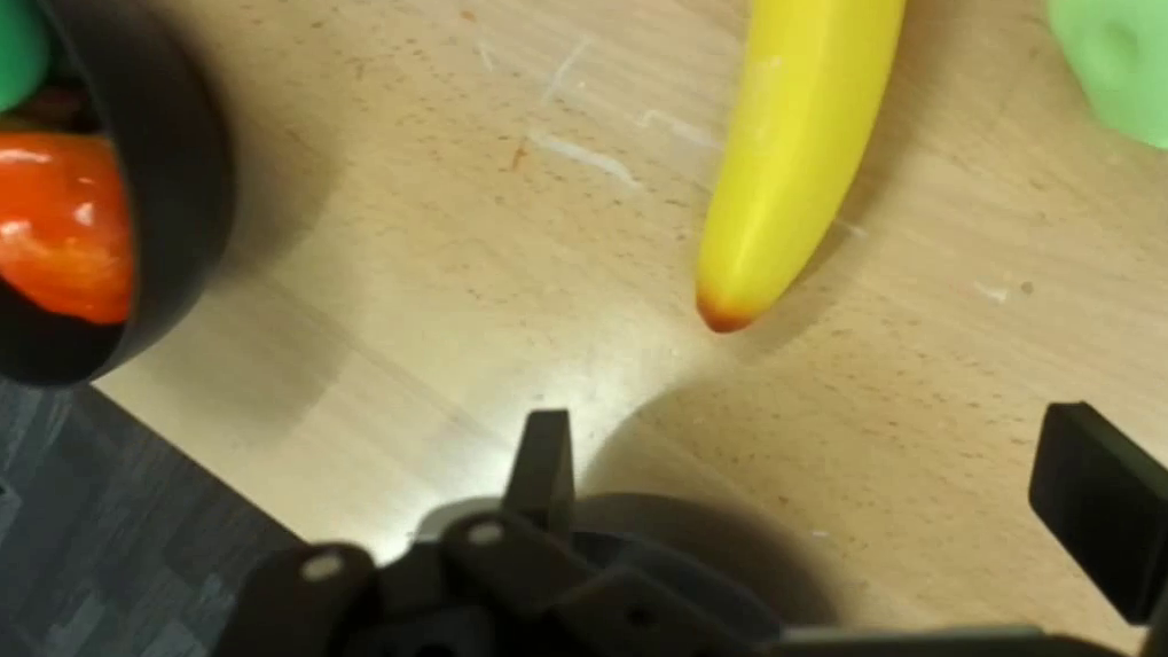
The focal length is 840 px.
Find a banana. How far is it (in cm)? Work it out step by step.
Pixel: (823, 41)
Endpoints: (727, 148), (854, 175)
Size in pixels = sqrt((854 - 727)**2 + (175 - 148)**2) = 130 px
True size ~ 3.6 cm
Depth = focal length * true size / size in pixels = 840 * 3.6 / 130 = 23.3 cm
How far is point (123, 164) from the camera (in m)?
0.28
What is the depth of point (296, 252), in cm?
35.8
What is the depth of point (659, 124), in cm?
27.3
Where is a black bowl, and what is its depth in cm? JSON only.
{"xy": [44, 347], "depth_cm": 35.5}
